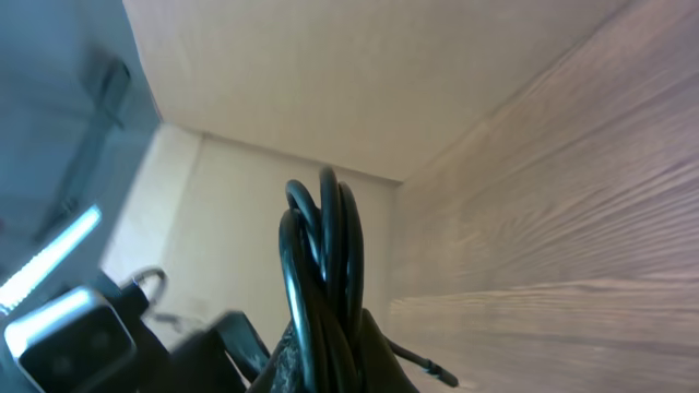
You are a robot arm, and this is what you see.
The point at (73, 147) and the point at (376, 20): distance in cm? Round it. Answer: 353 cm
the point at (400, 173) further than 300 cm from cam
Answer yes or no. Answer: no
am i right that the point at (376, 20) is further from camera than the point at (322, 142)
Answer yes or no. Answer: no
